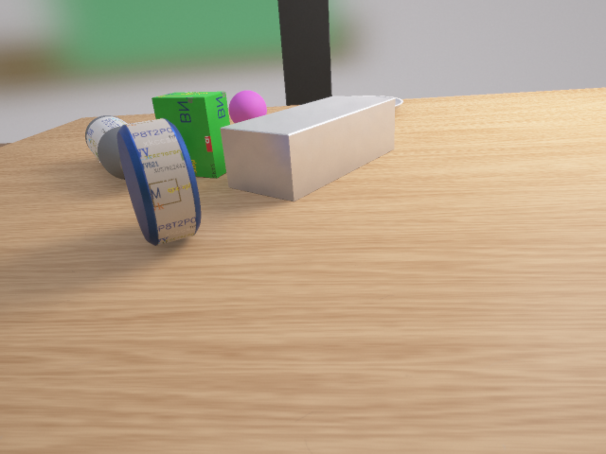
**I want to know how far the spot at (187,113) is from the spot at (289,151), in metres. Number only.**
0.136

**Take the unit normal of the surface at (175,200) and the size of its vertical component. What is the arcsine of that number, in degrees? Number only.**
0

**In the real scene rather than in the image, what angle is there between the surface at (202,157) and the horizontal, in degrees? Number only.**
90

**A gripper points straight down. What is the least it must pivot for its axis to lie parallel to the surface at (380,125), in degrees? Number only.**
0

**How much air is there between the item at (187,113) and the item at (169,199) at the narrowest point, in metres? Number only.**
0.095

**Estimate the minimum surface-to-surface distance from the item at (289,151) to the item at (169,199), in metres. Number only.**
0.068

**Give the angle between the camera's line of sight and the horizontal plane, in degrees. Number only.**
24

